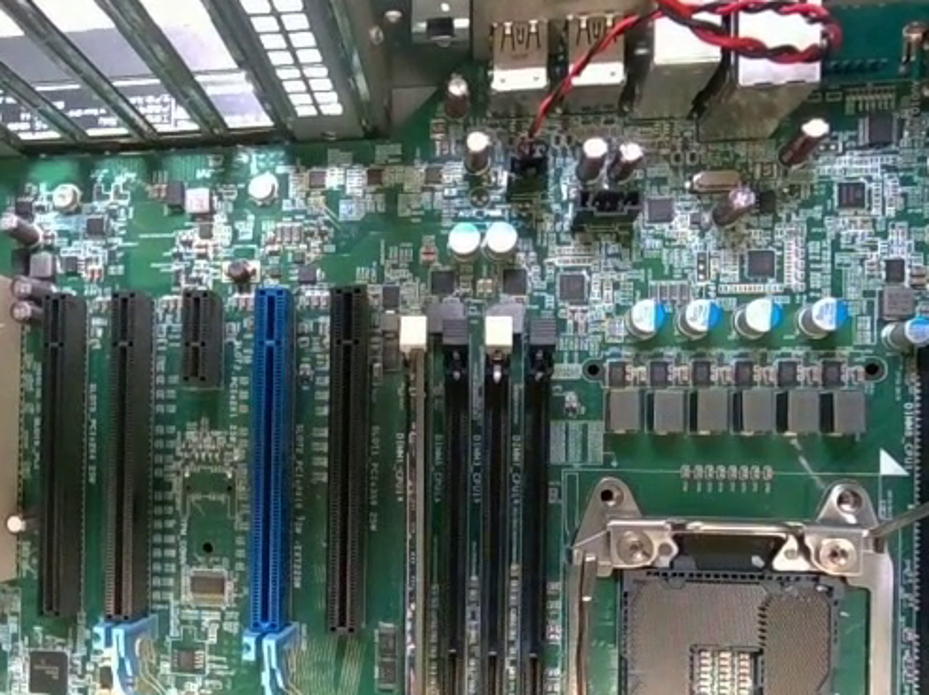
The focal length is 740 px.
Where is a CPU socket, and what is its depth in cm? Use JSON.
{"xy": [737, 688], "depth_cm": 18.4}
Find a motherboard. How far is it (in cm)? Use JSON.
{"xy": [211, 507], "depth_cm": 20.7}
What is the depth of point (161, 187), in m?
0.210
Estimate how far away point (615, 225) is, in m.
0.191
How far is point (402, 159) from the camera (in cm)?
20.0
